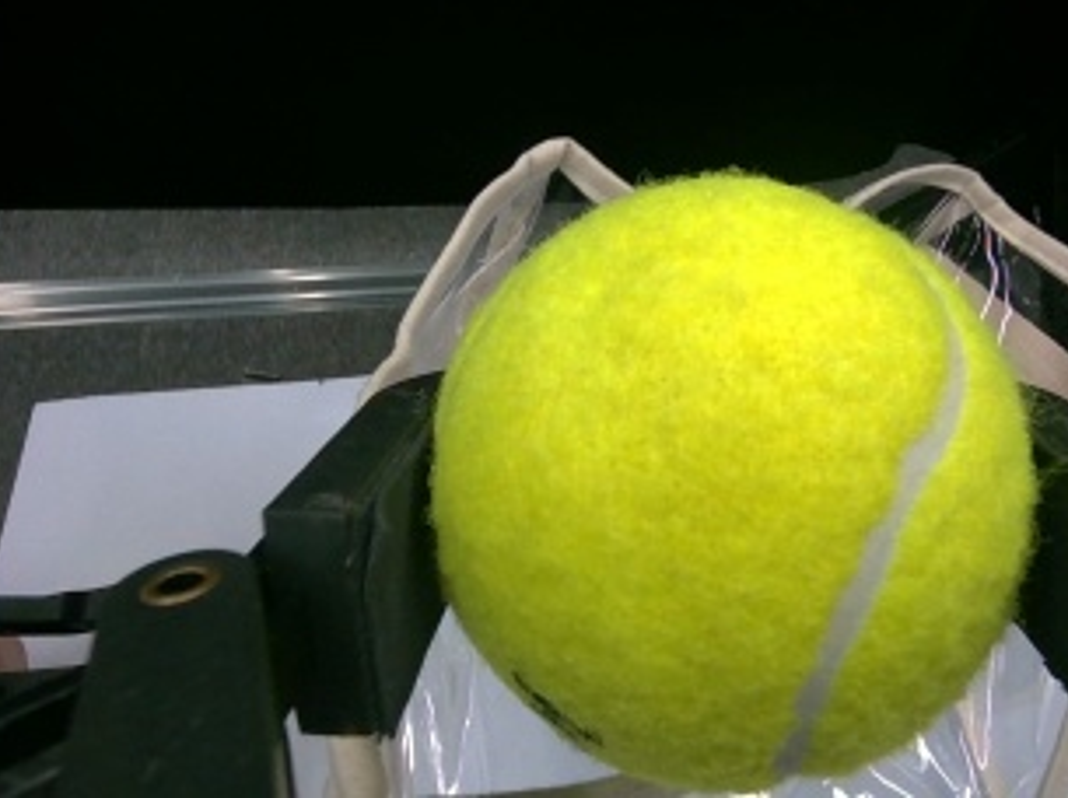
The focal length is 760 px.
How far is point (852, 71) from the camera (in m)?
1.232
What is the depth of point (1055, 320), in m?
1.386
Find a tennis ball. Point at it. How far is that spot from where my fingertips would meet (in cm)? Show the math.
Where the fingertips would meet: pixel (706, 435), depth ≈ 11.2 cm
Tennis ball: pixel (733, 474), depth ≈ 4.9 cm
Ahead = object depth - fingertip depth = 4.9 - 11.2 = -6.3 cm
Right of the fingertips ≈ -0.3 cm
Down from the fingertips ≈ -0.2 cm
Distance = sqrt(ahead^2 + right^2 + down^2) = sqrt((-6.3)^2 + (-0.3)^2 + (-0.2)^2) = 6.3 cm
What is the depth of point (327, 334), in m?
1.254
